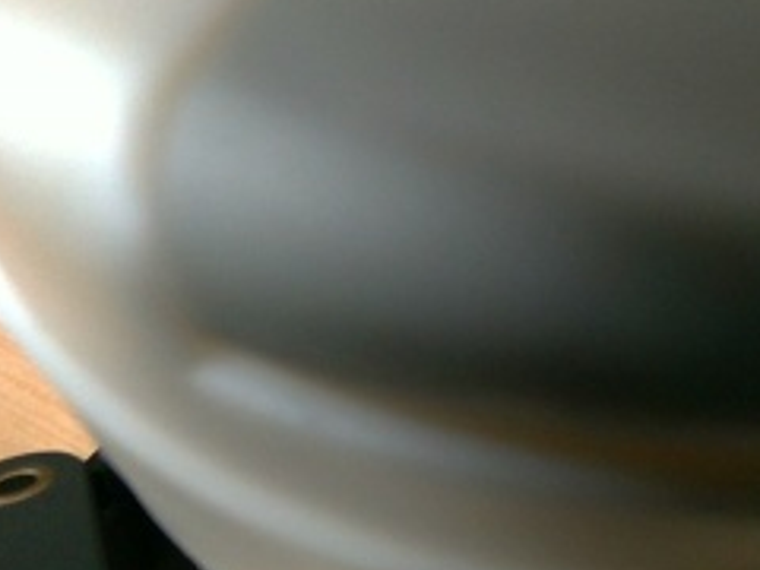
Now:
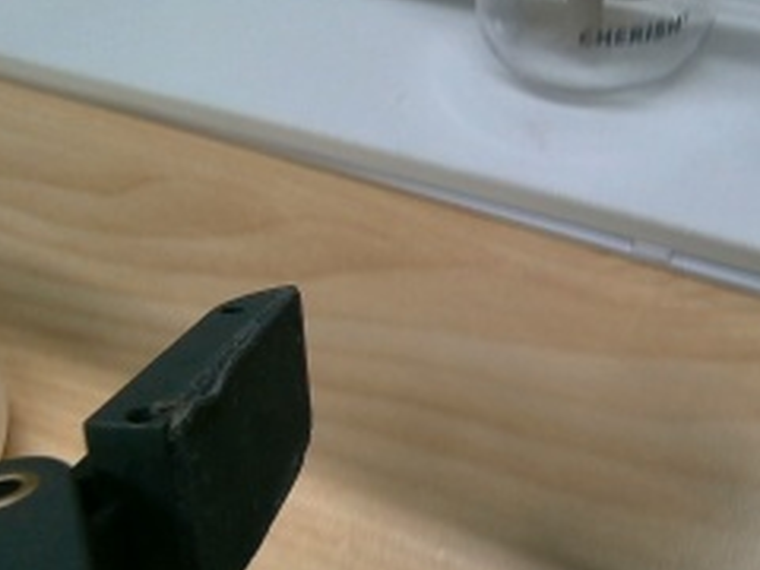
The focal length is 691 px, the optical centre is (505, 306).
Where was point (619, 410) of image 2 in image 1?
out of view
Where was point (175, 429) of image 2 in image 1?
on the gripper
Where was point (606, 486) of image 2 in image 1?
out of view
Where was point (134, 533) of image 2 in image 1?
on the gripper
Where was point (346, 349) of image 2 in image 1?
out of view
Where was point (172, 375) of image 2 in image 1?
on the gripper
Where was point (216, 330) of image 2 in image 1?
on the gripper
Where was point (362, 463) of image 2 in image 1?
out of view
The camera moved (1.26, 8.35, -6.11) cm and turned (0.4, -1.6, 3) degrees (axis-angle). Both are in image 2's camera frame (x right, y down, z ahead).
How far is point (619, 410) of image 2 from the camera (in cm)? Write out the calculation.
In image 1: out of view, so can't triangulate
Depth by eye ~ 15.8 cm
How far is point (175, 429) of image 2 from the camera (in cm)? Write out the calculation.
In image 1: it moves with the camera, so can't triangulate
Depth by eye ~ 6.1 cm
